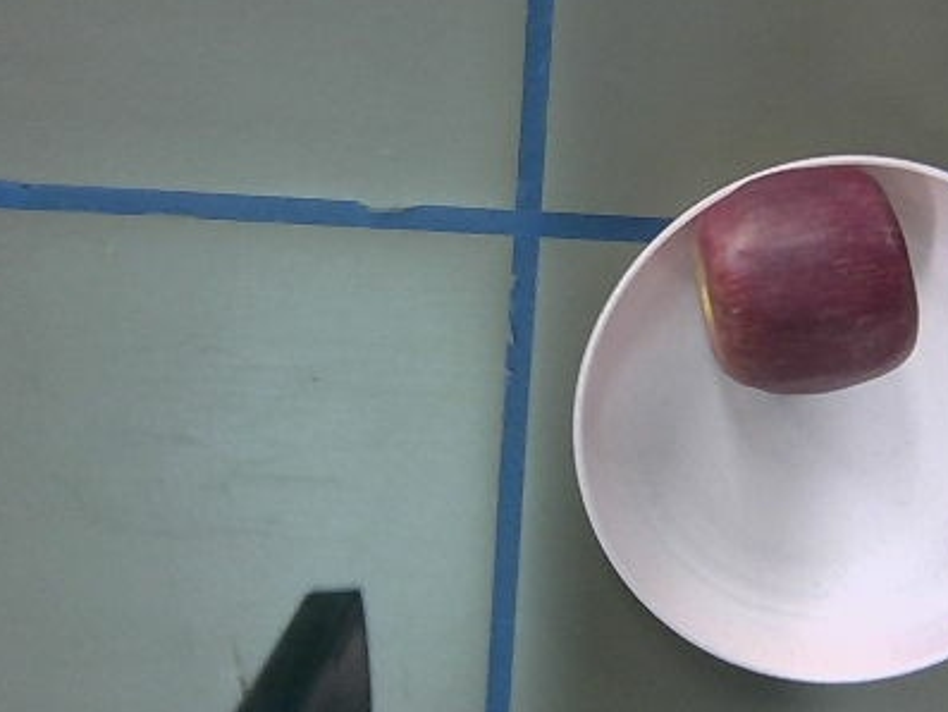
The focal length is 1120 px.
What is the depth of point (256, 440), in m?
0.432
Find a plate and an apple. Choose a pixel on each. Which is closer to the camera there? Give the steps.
Plate: at (865, 543), depth ≈ 43.8 cm
Apple: at (808, 283), depth ≈ 34.7 cm
Depths: 34.7 < 43.8
Answer: apple
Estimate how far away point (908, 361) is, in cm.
42.8
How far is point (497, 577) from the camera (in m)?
0.442
